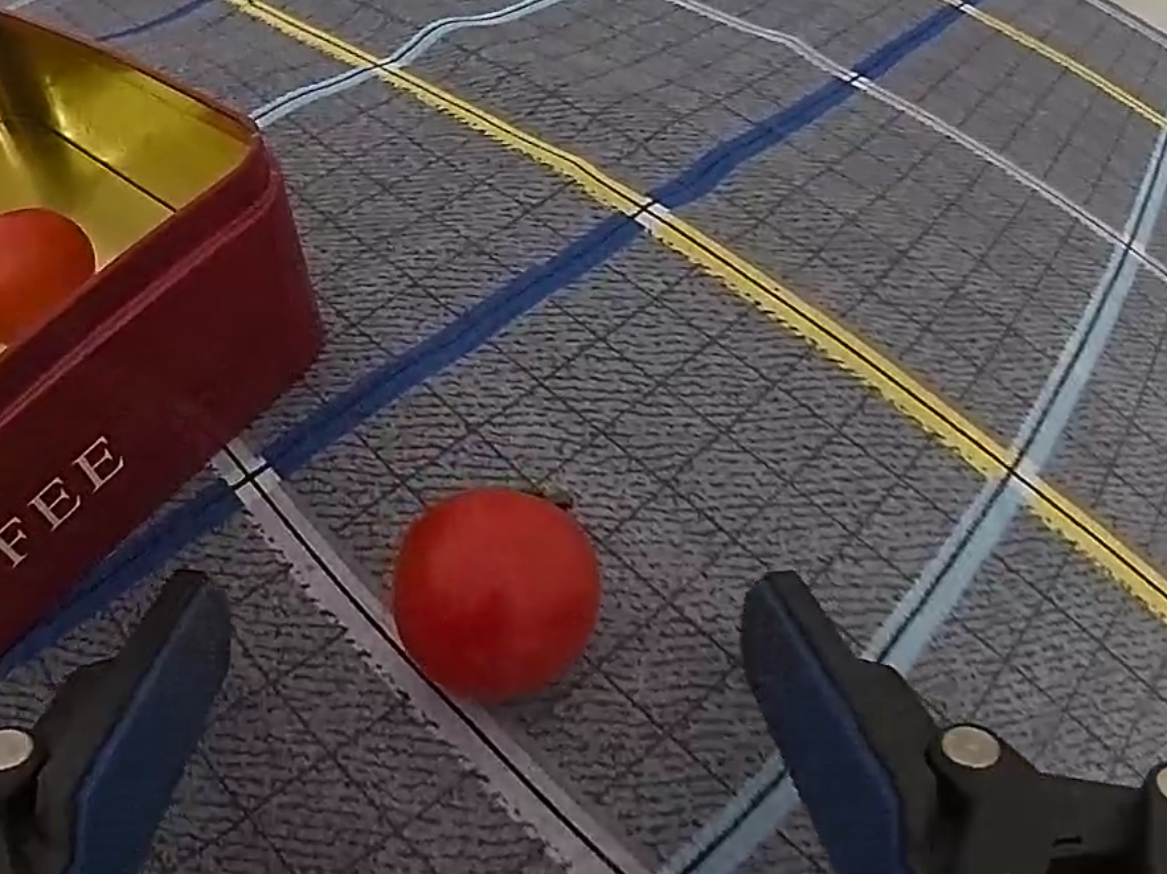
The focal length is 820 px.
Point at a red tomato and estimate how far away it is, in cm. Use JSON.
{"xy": [494, 590], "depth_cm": 10.9}
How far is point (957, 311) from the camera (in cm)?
17.0
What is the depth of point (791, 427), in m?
0.15
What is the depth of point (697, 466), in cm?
14.8
